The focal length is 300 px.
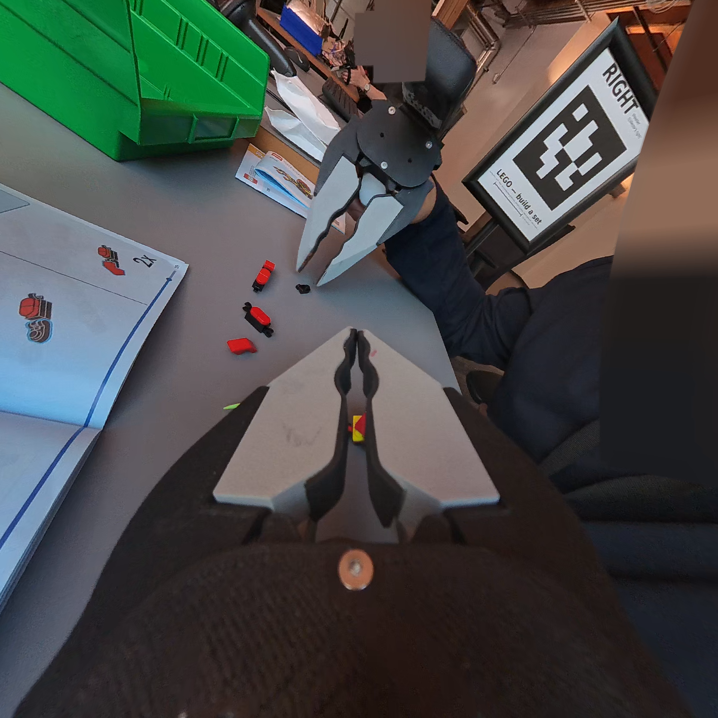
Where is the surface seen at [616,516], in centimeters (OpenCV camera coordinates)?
(21.4, 13.1, 25.0)

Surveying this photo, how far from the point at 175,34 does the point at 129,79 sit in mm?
218

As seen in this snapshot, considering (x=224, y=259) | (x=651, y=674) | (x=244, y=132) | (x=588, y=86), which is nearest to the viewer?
(x=651, y=674)

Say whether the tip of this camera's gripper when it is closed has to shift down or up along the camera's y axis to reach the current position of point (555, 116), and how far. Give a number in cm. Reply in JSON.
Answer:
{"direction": "up", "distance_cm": 45.1}

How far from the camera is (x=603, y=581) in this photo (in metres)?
0.052

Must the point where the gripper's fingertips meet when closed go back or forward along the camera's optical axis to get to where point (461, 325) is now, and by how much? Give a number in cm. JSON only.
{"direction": "forward", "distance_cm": 30.1}

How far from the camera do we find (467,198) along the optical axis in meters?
4.525

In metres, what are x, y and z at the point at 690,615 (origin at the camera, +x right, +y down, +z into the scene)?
(0.207, 0.160, 0.188)

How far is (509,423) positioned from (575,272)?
20.6cm

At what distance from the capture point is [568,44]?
12.760 ft

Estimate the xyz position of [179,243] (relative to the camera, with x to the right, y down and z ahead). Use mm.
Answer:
(-132, -85, 221)

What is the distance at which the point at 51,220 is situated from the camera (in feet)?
0.553

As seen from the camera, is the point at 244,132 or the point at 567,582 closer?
the point at 567,582

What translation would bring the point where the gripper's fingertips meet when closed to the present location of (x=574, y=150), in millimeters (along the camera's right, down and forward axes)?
(435, -405, 455)

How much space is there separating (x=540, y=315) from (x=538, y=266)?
198.30 inches

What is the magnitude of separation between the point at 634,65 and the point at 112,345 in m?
0.864

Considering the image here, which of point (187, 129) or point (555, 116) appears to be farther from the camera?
point (555, 116)

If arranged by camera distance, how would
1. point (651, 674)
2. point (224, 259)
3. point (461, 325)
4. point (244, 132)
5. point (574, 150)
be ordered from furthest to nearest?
point (574, 150) > point (461, 325) > point (244, 132) > point (224, 259) > point (651, 674)

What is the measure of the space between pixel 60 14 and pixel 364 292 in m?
0.281

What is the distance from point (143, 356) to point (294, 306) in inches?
4.80

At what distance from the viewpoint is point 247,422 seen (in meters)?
0.083

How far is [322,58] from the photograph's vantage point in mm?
2132

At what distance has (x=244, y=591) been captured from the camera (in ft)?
0.155

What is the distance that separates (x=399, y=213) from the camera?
0.873ft

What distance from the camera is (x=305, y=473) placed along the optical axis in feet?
0.227

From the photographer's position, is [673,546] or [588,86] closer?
[673,546]

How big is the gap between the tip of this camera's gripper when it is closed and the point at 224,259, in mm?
153
